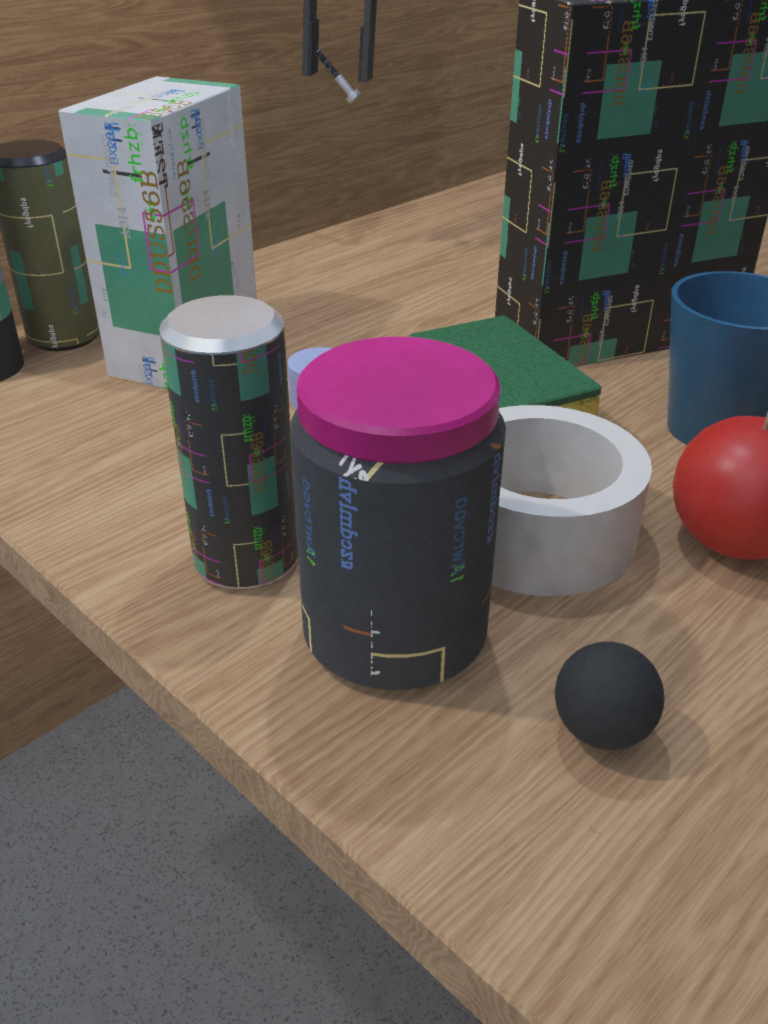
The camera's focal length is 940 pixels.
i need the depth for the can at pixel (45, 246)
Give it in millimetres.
627 millimeters
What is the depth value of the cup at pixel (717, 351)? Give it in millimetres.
523 millimeters
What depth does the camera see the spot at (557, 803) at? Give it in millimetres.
362 millimeters
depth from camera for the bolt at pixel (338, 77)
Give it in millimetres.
715 millimeters
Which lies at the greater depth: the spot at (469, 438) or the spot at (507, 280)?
the spot at (507, 280)
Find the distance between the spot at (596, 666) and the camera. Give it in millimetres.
364 millimeters
